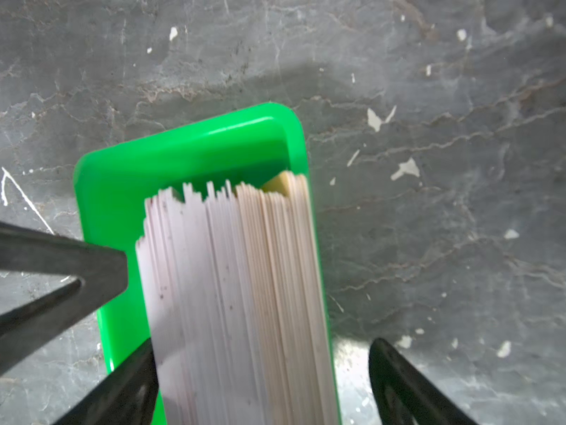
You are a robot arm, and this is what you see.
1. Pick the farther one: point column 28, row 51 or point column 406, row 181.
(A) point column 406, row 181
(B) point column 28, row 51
B
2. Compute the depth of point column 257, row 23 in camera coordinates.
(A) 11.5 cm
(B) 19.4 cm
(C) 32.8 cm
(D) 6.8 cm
A
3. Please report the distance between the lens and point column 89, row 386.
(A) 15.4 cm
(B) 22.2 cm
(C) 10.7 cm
A
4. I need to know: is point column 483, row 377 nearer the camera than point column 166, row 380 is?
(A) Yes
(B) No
B
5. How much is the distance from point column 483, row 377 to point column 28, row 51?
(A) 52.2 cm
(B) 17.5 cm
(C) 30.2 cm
C
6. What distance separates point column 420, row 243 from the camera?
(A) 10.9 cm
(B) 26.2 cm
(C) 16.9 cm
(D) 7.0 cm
A
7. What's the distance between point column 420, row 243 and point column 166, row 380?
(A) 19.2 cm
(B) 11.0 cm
B
